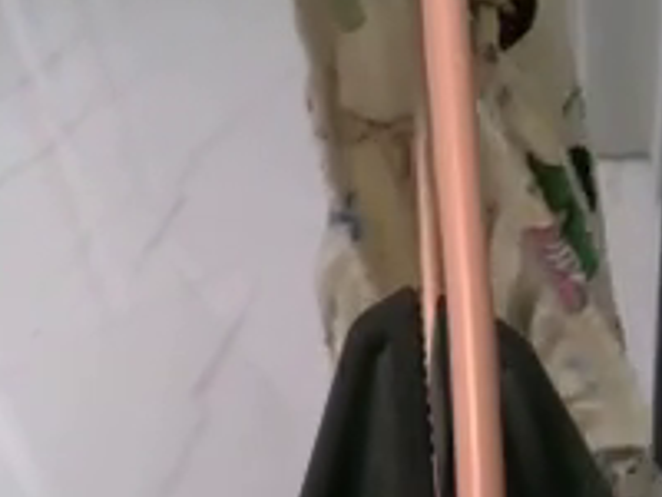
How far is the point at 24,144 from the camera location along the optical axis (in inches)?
91.99

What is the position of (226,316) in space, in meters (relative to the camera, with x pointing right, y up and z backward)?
(-0.172, -0.116, -1.778)

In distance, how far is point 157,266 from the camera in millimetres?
1915

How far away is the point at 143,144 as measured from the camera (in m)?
2.25

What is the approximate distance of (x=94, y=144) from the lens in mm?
2279

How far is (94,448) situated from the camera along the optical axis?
158.9 centimetres

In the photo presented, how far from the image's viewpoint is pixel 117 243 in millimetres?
1990

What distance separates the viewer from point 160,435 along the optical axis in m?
1.59

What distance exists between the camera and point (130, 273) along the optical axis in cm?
191.8

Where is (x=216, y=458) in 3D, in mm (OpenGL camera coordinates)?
(-166, -307, -1533)

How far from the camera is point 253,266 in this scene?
73.65 inches

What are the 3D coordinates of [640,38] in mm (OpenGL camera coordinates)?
(503, 337, -1766)
